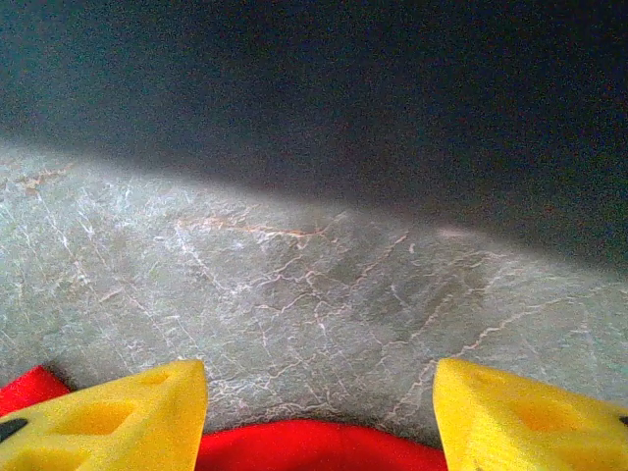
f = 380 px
Q1. How far off is point 563,128 from point 192,266 in centimeters?
A1. 12.2cm

Q2. Does point 395,175 or point 207,307 sit farther from the camera?
A2. Point 207,307

Q3. i need the depth for point 370,113
I need it in centimeters.
A3. 11.3cm

Q4. Find the distance between point 563,128 and the camera. I need it in centimeters.
A4. 10.4cm

Q5. hey which is further back, point 97,210 or point 465,134
A5. Point 97,210

Q6. How far is point 192,266 from where the picture was taken in centimeters?
A6. 13.4cm

